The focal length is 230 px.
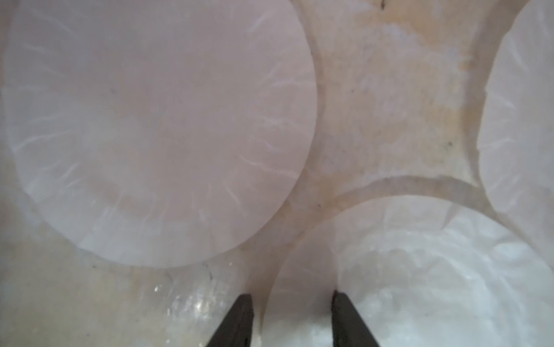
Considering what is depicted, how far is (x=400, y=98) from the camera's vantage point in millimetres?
90

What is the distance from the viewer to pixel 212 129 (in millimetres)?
91

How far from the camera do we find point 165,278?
9.9 cm

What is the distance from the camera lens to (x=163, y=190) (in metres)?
0.093

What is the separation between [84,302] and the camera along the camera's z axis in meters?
0.100

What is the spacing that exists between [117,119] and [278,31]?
0.227 feet

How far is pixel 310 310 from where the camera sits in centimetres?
9.6

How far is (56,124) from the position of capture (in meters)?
0.094

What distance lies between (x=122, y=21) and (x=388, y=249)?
0.134 meters

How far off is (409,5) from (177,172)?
11.0 cm

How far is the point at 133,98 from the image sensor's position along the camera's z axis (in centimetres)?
9.2

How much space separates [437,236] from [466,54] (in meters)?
0.069

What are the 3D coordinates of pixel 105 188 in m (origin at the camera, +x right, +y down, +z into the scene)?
(-0.067, 0.006, 0.095)

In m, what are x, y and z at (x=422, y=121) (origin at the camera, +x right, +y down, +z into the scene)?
(0.059, -0.020, 0.090)

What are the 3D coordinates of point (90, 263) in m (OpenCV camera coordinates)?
(-0.076, 0.035, 0.099)

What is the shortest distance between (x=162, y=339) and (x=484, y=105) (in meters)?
0.159

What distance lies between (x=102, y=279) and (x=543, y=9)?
20.0 cm

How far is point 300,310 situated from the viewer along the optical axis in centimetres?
9.7
